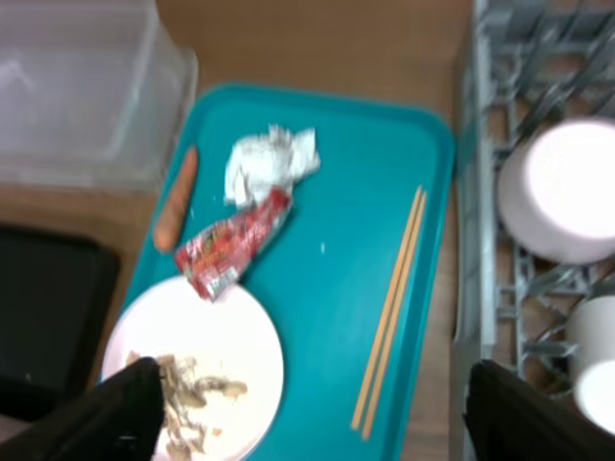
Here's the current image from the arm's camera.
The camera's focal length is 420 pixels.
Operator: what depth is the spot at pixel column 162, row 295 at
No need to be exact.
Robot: 43 cm
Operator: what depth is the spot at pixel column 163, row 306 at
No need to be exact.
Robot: 43 cm
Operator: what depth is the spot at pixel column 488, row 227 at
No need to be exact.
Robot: 31 cm
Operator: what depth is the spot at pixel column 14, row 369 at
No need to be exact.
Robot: 45 cm
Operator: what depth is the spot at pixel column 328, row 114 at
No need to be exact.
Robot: 46 cm
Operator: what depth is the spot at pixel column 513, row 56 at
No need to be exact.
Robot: 43 cm
